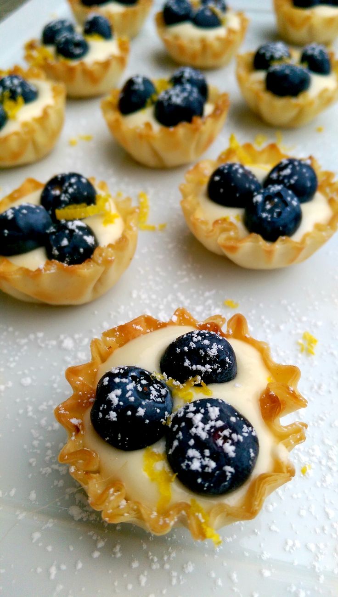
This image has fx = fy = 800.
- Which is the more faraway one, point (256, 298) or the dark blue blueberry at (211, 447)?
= point (256, 298)
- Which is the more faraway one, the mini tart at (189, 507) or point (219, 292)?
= point (219, 292)
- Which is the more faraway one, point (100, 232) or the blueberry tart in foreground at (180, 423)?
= point (100, 232)
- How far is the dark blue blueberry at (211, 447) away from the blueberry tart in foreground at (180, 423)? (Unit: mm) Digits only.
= 8
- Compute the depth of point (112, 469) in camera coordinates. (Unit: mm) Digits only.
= 146
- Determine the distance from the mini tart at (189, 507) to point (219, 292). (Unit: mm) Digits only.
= 70
